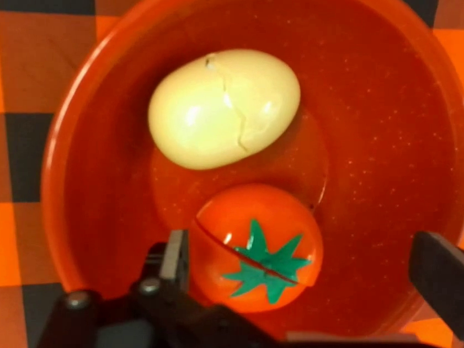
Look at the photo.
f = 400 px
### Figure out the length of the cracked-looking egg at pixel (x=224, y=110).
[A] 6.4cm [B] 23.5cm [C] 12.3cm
[A] 6.4cm

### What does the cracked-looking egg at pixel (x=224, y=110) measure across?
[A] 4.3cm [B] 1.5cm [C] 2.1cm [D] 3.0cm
[A] 4.3cm

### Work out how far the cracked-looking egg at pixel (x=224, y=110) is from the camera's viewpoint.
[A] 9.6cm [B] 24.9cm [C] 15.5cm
[C] 15.5cm

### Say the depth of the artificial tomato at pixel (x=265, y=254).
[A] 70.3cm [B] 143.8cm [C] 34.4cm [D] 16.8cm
[D] 16.8cm

